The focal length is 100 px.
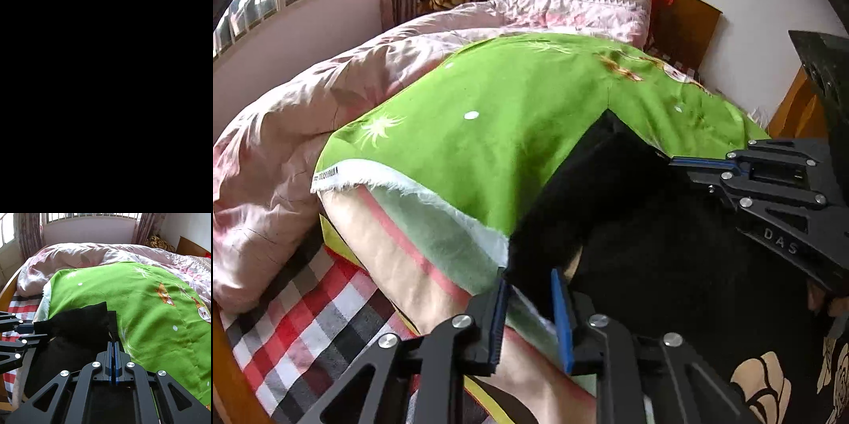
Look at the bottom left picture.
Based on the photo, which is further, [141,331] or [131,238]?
[131,238]

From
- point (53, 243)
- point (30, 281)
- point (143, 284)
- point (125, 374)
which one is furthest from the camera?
point (53, 243)

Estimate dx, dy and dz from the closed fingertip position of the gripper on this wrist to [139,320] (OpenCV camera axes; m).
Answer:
(0.039, -0.037, 0.009)

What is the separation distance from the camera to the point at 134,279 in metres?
0.190

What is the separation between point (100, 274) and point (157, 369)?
0.215m

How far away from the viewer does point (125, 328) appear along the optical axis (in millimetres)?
133

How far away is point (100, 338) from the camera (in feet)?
0.416

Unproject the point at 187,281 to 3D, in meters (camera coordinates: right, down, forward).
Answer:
(0.529, -0.246, 0.462)

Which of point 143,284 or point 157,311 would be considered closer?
point 157,311

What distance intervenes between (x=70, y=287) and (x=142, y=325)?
0.164 metres

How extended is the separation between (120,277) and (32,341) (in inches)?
7.95

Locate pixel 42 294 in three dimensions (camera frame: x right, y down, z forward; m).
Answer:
(-0.324, -0.121, 0.426)

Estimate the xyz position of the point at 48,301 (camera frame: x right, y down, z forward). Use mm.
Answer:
(-120, -37, 185)

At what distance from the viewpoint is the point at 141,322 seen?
0.439 ft

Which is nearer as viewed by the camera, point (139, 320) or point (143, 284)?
point (139, 320)

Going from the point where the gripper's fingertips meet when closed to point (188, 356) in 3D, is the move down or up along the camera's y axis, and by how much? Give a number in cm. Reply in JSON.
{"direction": "down", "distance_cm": 2.2}

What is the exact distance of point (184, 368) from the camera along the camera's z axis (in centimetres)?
10.0

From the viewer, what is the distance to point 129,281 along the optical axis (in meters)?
0.185

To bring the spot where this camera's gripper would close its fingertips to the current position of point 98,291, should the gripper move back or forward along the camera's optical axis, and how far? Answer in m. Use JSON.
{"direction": "forward", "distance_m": 0.045}

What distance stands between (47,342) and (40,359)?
0.098 feet

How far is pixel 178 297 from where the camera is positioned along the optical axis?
17.7 cm

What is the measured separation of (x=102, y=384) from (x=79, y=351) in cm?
7.0

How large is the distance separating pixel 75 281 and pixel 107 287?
9.4 centimetres

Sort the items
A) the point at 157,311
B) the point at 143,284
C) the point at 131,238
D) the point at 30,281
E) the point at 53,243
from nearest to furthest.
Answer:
the point at 157,311, the point at 143,284, the point at 30,281, the point at 53,243, the point at 131,238

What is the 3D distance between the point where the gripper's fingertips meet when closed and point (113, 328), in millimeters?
26

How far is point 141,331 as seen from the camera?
126mm

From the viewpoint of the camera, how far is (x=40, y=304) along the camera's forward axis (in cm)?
17.8
